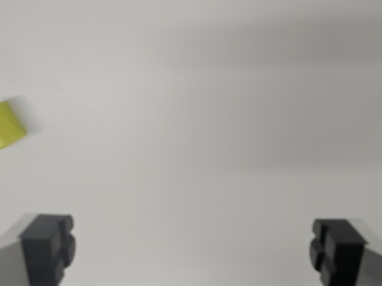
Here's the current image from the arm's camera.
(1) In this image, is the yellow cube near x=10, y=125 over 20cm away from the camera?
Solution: Yep
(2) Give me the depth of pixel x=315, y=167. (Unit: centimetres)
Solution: Approximately 42.9cm
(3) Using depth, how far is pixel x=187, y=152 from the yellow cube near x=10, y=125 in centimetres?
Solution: Approximately 23.4cm
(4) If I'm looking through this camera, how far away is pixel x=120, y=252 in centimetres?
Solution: Approximately 46.9cm
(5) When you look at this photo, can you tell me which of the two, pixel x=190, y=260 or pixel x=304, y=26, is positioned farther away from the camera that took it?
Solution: Pixel x=190, y=260
